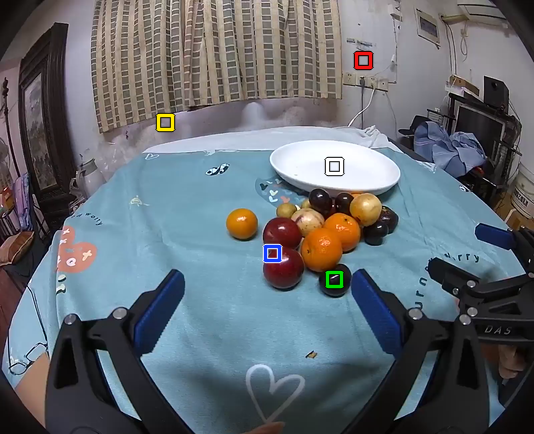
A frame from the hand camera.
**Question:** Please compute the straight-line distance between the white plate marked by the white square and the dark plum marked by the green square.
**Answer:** 0.297 meters.

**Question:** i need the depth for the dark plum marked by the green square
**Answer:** 0.172 meters.

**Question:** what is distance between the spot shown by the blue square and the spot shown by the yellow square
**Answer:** 1.181 meters.

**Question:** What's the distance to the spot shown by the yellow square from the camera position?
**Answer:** 1.032 meters.

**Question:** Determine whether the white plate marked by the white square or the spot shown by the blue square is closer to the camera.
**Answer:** The spot shown by the blue square.

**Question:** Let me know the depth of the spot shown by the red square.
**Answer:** 0.905 meters.

